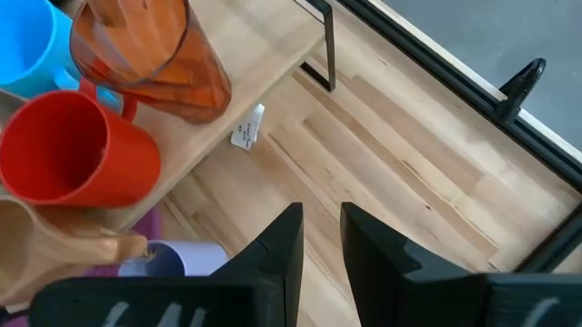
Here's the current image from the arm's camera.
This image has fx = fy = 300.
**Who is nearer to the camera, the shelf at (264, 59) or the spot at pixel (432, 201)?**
The shelf at (264, 59) sits closer.

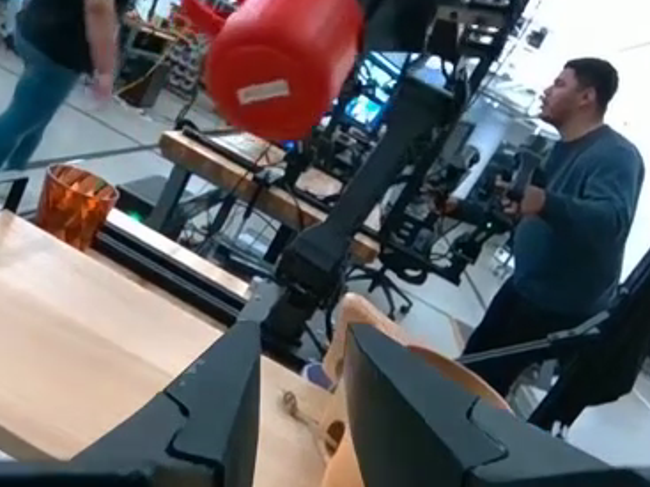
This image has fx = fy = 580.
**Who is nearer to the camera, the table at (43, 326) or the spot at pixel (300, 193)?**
The table at (43, 326) sits closer.

